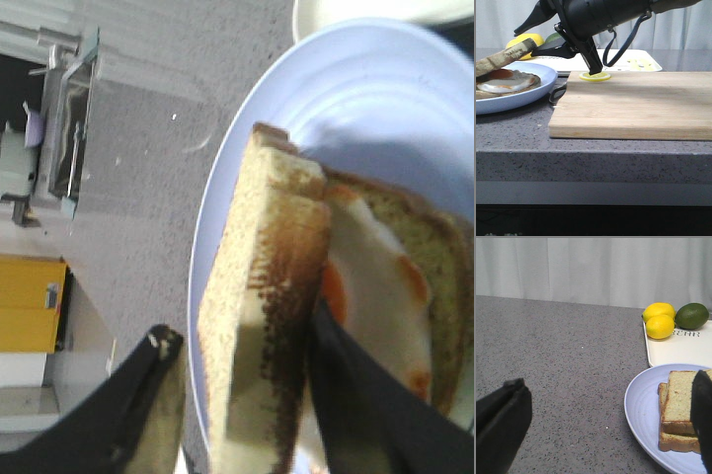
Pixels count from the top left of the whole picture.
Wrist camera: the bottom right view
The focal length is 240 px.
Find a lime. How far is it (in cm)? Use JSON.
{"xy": [692, 316], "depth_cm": 59.9}
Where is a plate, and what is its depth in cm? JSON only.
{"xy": [641, 405], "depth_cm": 36.3}
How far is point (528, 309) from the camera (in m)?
0.689
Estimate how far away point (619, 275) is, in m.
0.715
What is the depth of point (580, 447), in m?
0.301
